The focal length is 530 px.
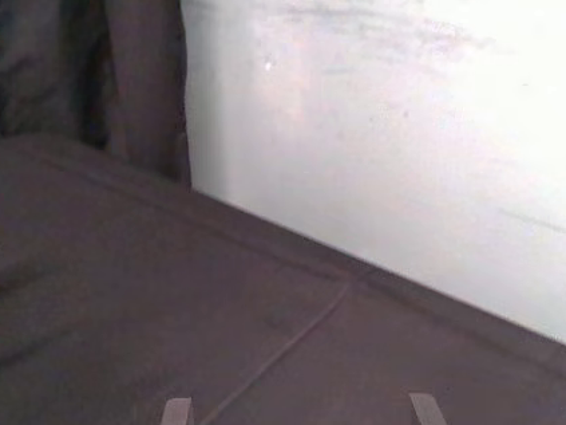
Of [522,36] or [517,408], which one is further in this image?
[522,36]

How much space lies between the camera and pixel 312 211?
0.886 metres

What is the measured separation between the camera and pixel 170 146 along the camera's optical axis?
2.714ft

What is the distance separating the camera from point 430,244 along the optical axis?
2.483ft

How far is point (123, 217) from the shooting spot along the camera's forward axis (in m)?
0.565

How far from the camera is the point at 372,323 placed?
0.417 m

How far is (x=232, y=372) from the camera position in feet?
1.222

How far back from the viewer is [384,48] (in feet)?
2.269

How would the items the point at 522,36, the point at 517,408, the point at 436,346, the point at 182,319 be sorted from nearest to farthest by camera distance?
the point at 517,408 < the point at 436,346 < the point at 182,319 < the point at 522,36

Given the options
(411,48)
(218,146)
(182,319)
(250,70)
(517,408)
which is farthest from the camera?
(218,146)

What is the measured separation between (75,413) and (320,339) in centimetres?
18.2

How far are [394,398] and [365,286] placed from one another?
0.406 feet

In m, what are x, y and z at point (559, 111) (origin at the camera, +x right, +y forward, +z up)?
(0.299, 0.584, 0.108)

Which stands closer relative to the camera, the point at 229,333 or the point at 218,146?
the point at 229,333

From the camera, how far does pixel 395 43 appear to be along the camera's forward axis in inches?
26.73

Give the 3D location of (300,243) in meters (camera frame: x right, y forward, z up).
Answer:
(0.017, 0.517, -0.031)

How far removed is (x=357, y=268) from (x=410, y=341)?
0.321 ft

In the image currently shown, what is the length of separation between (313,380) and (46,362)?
19.8 centimetres

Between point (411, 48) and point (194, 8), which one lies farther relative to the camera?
point (194, 8)

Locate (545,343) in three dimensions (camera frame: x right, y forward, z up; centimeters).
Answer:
(19.7, 39.5, -9.9)

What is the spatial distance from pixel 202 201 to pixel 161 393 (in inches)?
10.88

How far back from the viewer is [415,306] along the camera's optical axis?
1.424 ft

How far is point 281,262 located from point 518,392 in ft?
0.735
